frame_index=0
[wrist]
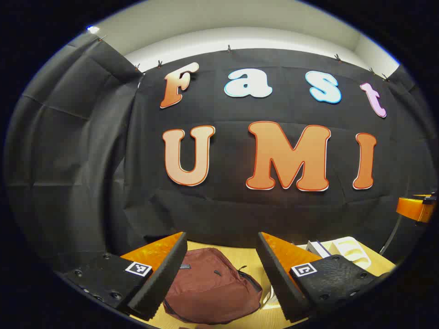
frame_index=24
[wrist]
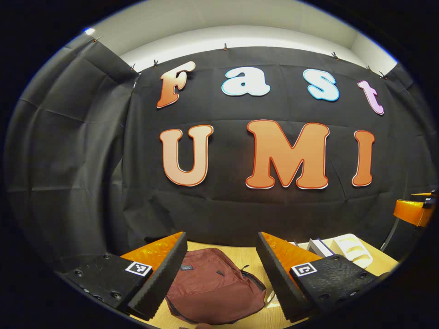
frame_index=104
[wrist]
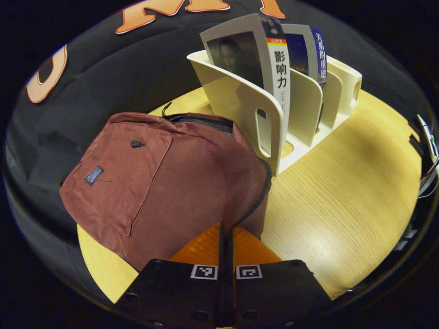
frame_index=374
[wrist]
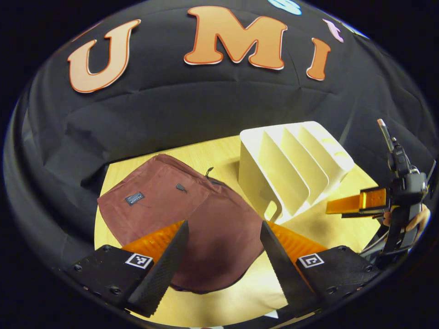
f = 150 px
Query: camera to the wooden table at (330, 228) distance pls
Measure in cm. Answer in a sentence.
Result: Along the camera's viewing axis, the wooden table at (330, 228) is 32.7 cm out.
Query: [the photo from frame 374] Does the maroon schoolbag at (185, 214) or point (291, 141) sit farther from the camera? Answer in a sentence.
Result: Between the maroon schoolbag at (185, 214) and point (291, 141), the greater distance from the camera belongs to point (291, 141).
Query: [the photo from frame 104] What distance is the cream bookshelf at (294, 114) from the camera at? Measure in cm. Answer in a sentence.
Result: From the lens, the cream bookshelf at (294, 114) is about 20.3 cm away.
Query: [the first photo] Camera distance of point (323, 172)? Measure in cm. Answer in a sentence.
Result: Point (323, 172) appears at a camera distance of 52.8 cm.
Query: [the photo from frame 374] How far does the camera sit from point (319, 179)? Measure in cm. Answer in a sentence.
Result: Point (319, 179) is at a depth of 32.5 cm.
